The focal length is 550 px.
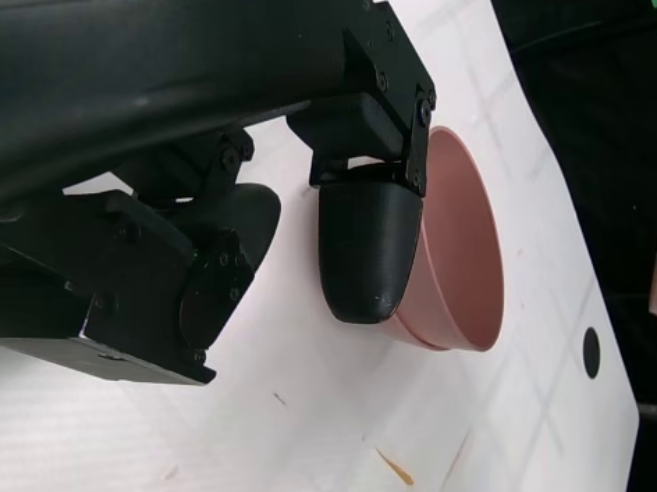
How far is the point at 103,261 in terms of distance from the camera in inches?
3.47

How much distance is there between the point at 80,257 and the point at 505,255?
443 millimetres

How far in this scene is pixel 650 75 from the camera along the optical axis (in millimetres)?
774

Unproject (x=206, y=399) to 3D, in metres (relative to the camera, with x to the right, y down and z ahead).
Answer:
(-0.053, 0.068, 0.248)

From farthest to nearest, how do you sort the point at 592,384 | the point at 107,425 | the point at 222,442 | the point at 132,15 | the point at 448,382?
1. the point at 592,384
2. the point at 448,382
3. the point at 222,442
4. the point at 107,425
5. the point at 132,15

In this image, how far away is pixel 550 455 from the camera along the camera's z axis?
1.691ft

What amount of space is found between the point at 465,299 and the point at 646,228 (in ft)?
2.265

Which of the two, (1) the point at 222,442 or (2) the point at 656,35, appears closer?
(1) the point at 222,442

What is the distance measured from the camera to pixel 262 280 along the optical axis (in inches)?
10.91

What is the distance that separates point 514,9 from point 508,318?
55.1 cm

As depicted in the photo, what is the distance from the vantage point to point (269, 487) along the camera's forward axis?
10.64 inches

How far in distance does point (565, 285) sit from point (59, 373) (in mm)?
517

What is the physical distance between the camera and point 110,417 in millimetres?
216

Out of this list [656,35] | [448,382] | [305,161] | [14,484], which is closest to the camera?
[14,484]

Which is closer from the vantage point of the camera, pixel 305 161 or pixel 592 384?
pixel 305 161

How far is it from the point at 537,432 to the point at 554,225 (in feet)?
0.697

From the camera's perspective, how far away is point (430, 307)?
0.257m

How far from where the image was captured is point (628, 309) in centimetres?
95.9

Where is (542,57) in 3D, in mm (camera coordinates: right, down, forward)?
(327, -289, 817)

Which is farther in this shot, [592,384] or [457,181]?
[592,384]

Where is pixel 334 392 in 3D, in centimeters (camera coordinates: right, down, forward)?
(0.4, 8.1, 30.9)

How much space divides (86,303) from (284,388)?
206mm

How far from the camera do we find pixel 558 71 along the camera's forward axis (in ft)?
2.722
